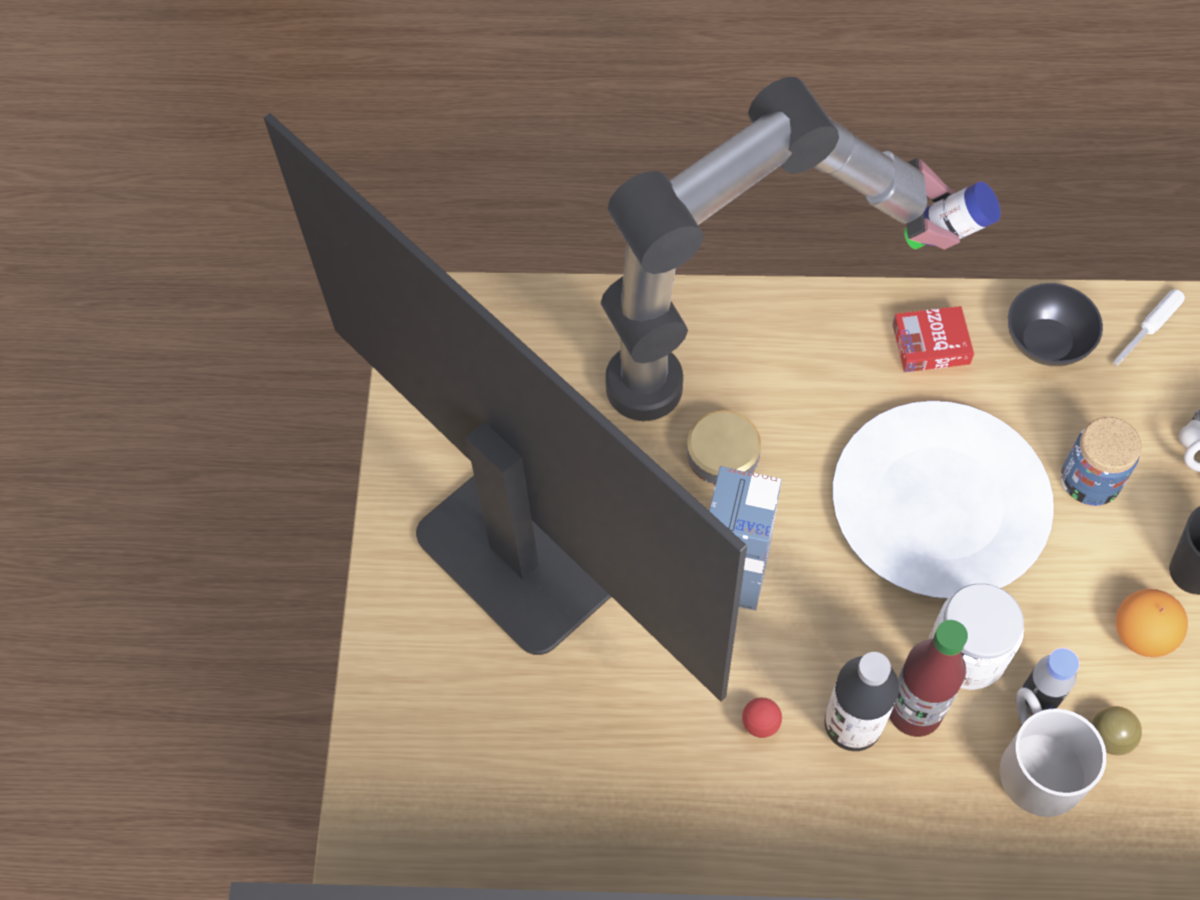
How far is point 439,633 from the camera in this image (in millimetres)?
1753

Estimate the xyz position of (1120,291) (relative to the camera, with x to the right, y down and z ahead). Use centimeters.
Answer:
(63.9, -19.4, 193.3)

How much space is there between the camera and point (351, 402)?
8.751ft

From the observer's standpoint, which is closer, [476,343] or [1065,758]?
[476,343]

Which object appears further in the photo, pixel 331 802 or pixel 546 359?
pixel 546 359

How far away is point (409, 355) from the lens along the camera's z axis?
161.3 centimetres

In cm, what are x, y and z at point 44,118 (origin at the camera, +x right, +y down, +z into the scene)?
(-104.6, -62.4, 296.5)

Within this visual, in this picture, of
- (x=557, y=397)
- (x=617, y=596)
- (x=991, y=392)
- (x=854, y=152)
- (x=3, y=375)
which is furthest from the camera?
(x=3, y=375)

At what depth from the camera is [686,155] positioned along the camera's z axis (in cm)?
288.5

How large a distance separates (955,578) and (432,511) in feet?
1.953

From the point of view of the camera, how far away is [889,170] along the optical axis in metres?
1.778

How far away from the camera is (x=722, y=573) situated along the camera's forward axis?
131.0 centimetres

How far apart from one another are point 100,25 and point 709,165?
1.888 meters

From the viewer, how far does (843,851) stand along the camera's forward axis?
5.351 ft

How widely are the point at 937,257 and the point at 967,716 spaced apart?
1.260 metres

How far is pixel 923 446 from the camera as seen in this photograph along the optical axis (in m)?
1.838

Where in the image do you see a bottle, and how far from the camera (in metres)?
[861,702], 1.558 metres

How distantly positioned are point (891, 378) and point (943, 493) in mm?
162
